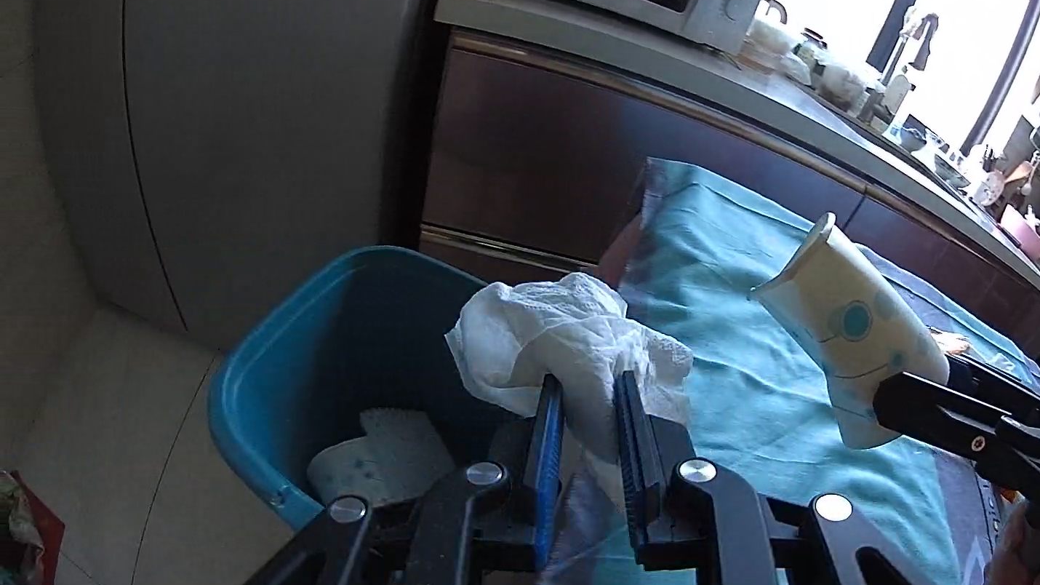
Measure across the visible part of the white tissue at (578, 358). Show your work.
Actual size ≈ 7.7 cm
Edge pixels: (466, 303), (686, 412)
Size in pixels = √((686 - 466)² + (412 - 303)²) = 246 px
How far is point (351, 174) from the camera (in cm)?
53.8
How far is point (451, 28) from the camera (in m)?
0.526
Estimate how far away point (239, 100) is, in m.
0.441
